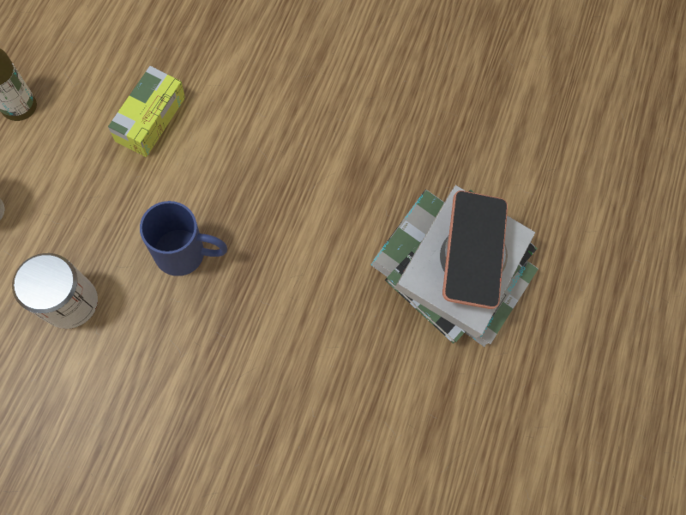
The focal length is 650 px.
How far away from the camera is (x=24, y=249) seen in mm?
885

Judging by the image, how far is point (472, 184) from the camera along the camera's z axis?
0.994m

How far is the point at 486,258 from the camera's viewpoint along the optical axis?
2.761 feet

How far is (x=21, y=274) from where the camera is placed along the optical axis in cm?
76.6

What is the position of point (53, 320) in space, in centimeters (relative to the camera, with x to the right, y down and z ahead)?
(-35.9, 7.8, 80.3)

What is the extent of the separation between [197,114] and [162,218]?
20.1cm

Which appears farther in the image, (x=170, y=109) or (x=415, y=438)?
(x=170, y=109)

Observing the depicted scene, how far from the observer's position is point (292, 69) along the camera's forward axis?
1.014 metres

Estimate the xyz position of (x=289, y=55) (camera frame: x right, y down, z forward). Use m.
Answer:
(-0.084, -0.318, 1.020)

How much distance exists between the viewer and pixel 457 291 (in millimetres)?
824

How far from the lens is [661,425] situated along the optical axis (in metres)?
0.921

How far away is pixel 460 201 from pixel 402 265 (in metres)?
0.120

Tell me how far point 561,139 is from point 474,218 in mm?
286

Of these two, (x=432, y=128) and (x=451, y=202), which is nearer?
(x=451, y=202)

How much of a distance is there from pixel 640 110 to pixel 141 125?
2.599 ft

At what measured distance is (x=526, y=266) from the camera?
93.7 cm

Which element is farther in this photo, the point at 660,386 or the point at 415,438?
the point at 660,386

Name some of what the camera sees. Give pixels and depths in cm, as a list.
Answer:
- can [54,291]: 76.5 cm
- phone [475,250]: 84.3 cm
- box [147,111]: 91.2 cm
- mug [172,234]: 91.1 cm
